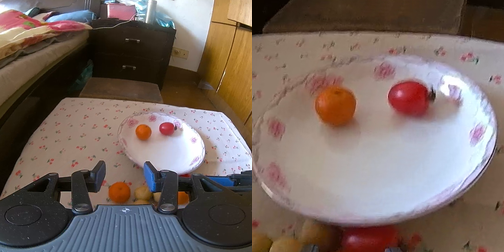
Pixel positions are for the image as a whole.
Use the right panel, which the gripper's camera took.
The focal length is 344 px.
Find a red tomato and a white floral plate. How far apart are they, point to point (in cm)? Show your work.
Red tomato: at (409, 98), depth ≈ 27.2 cm
White floral plate: at (383, 171), depth ≈ 25.4 cm
Difference in the image plane ≈ 6.5 cm
Depth difference = 27.2 - 25.4 = 1.8 cm
Straight-line distance = √(difference in the image plane² + depth difference²) = √(6.5² + 1.8²) = 6.7 cm
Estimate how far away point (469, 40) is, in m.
0.354
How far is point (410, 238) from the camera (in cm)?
22.0
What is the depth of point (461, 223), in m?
0.220
